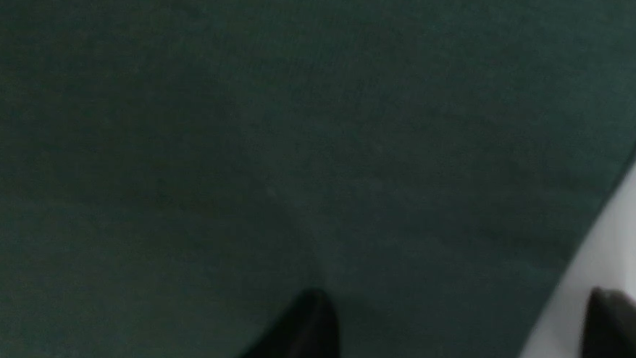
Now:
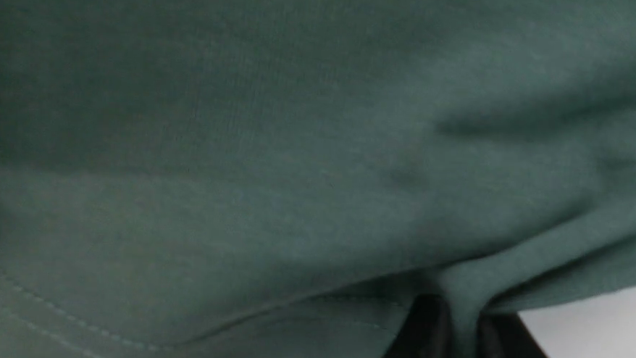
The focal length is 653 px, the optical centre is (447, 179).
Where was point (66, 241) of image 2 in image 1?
out of view
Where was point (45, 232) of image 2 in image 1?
out of view
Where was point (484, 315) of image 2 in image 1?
on the gripper
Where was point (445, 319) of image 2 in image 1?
on the gripper
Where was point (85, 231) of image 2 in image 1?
out of view
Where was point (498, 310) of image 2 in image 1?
on the gripper
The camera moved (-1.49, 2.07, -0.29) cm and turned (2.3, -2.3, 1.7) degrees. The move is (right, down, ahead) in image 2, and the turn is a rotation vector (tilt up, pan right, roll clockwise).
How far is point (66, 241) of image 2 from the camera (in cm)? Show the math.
In image 1: out of view, so can't triangulate
Depth ≈ 12.5 cm
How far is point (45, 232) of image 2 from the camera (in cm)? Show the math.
In image 1: out of view, so can't triangulate
Depth ≈ 12.5 cm
